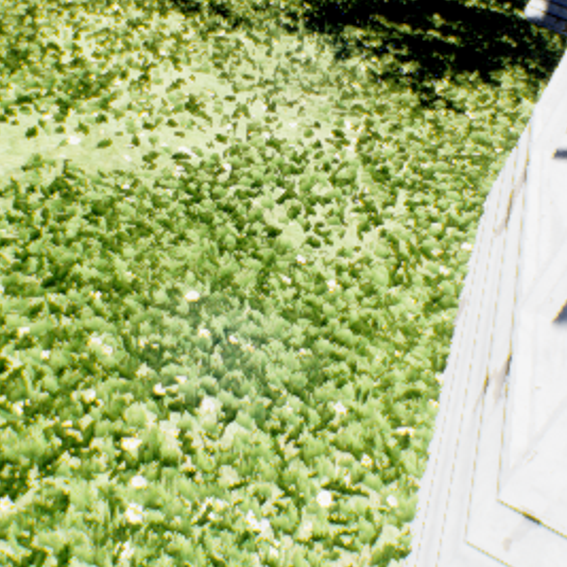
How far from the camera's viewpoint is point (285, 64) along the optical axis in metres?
8.15

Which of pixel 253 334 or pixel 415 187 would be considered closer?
pixel 253 334

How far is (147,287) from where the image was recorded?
403 cm

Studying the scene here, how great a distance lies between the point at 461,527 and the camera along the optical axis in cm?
245

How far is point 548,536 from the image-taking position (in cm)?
222

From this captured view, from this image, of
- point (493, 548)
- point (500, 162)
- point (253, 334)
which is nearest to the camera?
point (493, 548)

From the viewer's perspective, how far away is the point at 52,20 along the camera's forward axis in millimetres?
7451

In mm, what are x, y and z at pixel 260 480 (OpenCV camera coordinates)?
(-110, 857, 3194)

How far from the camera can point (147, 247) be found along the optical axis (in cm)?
441

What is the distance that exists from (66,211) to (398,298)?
2318 millimetres

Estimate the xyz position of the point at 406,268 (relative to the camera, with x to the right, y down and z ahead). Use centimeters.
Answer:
(86, -13, 484)

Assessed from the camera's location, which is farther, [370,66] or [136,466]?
[370,66]

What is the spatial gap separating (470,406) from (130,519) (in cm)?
150

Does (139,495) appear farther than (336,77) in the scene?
No

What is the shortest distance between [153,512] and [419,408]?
5.17ft

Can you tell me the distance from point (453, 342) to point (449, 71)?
5.97 metres

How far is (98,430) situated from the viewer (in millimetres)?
3146

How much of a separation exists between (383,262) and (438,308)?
511 mm

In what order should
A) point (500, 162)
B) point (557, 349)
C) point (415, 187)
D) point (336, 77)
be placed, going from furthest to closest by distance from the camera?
1. point (336, 77)
2. point (500, 162)
3. point (415, 187)
4. point (557, 349)

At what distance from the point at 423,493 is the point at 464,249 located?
2501mm

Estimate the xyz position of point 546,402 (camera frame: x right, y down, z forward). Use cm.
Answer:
(90, 39, 244)

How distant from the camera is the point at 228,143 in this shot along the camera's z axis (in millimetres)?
6066

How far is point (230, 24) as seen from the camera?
8943 mm
